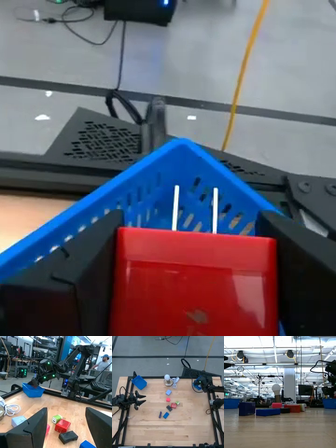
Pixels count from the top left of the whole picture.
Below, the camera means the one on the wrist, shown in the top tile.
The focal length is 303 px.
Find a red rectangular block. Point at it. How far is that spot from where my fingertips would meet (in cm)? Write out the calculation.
Where the fingertips would meet: at (187, 221), depth ~ 10.9 cm
Red rectangular block: at (195, 279), depth ~ 7.7 cm
Forward = object depth - fingertip depth = 7.7 - 10.9 = -3.2 cm
Right of the fingertips ~ -0.1 cm
Down from the fingertips ~ 1.0 cm
Total distance = sqrt(forward**2 + right**2 + down**2) = sqrt((-3.2)**2 + (-0.1)**2 + 1.0**2) = 3.4 cm
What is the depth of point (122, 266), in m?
0.079
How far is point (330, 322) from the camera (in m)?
0.065
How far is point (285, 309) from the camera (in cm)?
8.2
